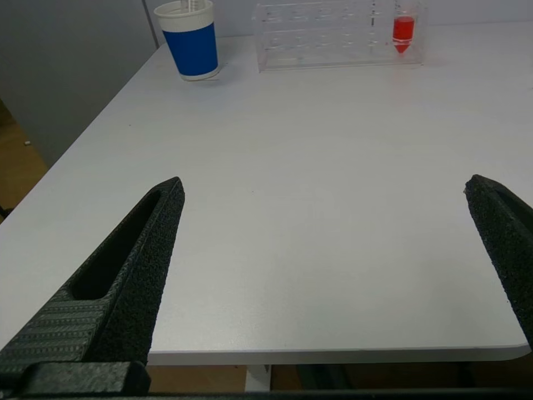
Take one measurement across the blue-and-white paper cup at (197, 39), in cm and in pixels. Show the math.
Real size ~ 6.6 cm
Opposite edges: (167, 42), (214, 38)
Apparent size = sqrt((214 - 167)**2 + (42 - 38)**2) = 47 px
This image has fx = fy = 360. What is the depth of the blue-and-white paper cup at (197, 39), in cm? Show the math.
Distance from the camera = focal length * real size / apparent size = 360 * 6.6 / 47 = 50.6 cm
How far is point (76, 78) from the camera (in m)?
0.795
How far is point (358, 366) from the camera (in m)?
0.248
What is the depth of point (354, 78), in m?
0.505
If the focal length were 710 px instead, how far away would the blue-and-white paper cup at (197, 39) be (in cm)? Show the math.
Distance from the camera = focal length * real size / apparent size = 710 * 6.6 / 47 = 99.7 cm
